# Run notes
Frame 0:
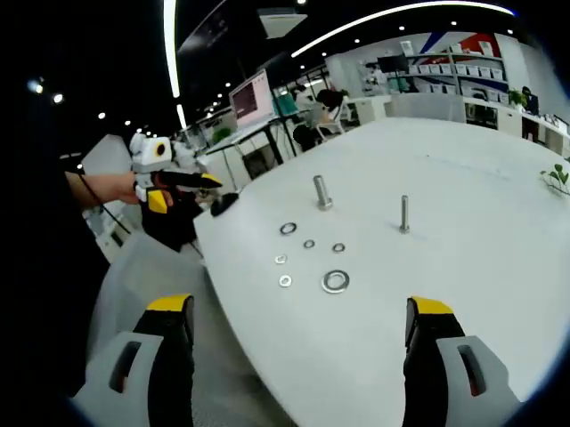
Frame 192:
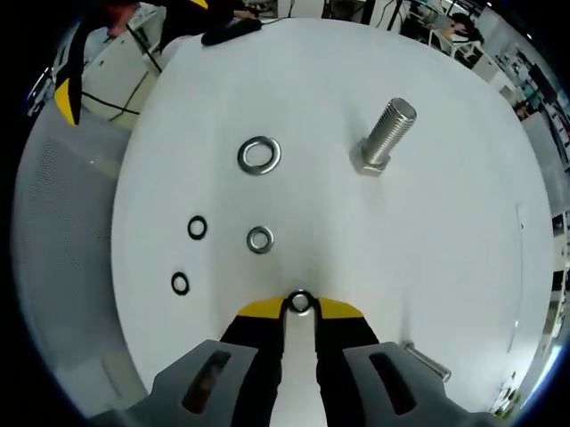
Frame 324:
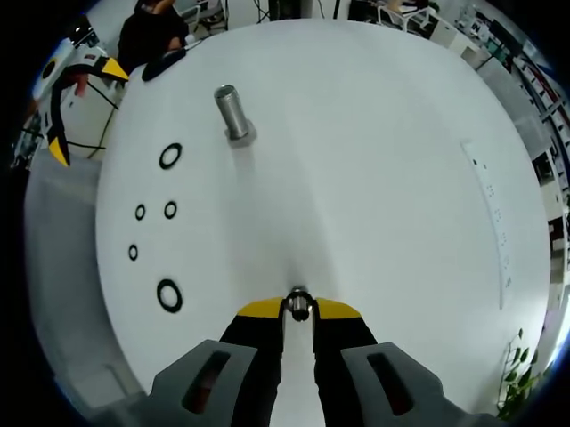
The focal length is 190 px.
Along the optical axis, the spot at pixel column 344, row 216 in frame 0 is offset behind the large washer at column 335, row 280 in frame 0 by 9.9 centimetres.
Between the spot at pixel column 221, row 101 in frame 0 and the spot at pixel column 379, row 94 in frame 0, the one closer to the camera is the spot at pixel column 379, row 94 in frame 0.
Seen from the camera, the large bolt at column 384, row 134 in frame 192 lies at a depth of 10.0 centimetres.
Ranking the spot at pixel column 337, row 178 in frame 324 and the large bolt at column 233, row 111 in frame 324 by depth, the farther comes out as the spot at pixel column 337, row 178 in frame 324.
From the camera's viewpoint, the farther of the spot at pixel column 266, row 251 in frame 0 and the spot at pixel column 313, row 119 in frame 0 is the spot at pixel column 313, row 119 in frame 0.
